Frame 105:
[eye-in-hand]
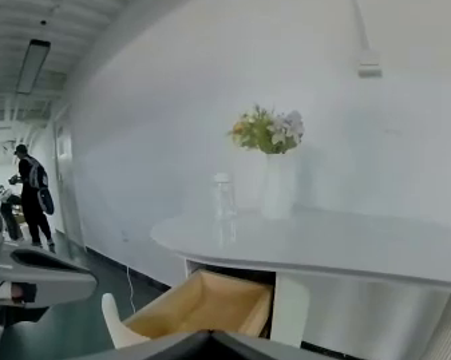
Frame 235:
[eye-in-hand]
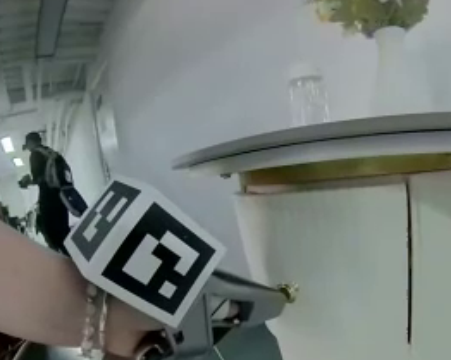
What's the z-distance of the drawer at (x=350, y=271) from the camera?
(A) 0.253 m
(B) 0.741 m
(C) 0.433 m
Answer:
A
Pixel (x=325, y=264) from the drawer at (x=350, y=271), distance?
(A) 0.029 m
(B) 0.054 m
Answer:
A
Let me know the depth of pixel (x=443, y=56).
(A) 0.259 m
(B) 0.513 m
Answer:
B
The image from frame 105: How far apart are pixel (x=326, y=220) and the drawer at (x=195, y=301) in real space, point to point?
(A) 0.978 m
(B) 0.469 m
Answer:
B
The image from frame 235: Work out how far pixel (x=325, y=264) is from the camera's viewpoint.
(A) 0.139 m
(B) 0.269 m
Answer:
B
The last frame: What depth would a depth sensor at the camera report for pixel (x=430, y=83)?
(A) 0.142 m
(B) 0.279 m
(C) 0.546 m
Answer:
C
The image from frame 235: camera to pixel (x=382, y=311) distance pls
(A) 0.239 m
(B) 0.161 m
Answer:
A
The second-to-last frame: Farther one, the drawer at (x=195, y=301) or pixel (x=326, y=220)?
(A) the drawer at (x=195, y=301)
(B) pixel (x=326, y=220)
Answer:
B
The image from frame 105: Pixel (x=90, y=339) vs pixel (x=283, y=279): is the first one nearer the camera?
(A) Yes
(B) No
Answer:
B
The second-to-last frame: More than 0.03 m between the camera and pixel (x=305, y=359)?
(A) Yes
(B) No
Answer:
A
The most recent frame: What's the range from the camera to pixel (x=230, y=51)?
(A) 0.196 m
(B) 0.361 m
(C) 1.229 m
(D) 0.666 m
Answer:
C
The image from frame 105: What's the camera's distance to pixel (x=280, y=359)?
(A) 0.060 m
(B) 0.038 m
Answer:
A
